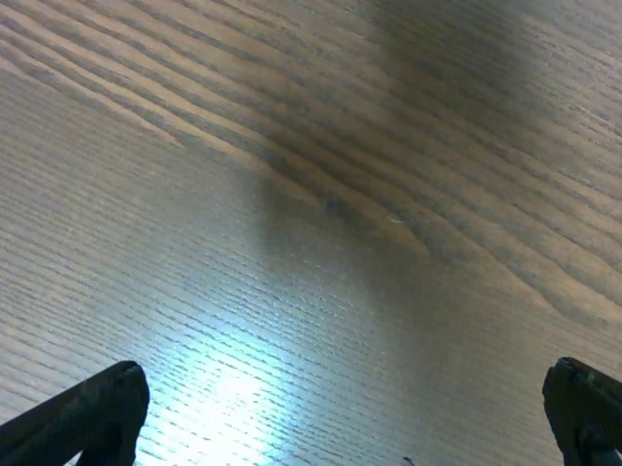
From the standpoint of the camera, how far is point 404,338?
21.4cm

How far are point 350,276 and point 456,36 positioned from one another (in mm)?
139

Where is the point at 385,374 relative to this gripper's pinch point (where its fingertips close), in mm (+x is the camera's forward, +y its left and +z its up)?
(118, -31, -39)

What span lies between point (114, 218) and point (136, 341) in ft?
0.202

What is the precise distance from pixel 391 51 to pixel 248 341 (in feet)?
0.547

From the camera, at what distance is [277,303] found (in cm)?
21.4

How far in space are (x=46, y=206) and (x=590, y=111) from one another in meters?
0.286

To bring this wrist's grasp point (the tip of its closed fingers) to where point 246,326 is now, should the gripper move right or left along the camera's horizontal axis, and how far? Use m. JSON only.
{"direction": "left", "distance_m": 0.039}

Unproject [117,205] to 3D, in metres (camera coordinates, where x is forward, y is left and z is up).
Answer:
(0.216, 0.095, 0.014)

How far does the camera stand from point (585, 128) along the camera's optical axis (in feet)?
0.708

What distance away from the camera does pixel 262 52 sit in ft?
0.713

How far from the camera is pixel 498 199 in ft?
0.706

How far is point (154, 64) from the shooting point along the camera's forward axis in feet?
0.713

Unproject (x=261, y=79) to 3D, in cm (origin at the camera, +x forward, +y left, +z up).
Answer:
(21.7, 2.5, 7.8)

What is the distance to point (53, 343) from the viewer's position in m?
0.214

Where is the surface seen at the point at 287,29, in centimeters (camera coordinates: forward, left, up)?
(21.8, 1.2, 10.5)

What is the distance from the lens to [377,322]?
214 millimetres

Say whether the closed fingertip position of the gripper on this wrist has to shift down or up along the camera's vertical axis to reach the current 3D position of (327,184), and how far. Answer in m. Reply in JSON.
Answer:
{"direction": "up", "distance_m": 0.059}

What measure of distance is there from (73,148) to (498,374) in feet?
0.802

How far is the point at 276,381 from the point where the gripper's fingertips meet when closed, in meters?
0.128

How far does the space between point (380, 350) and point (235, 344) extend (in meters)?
0.073

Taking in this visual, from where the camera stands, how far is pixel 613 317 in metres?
0.213
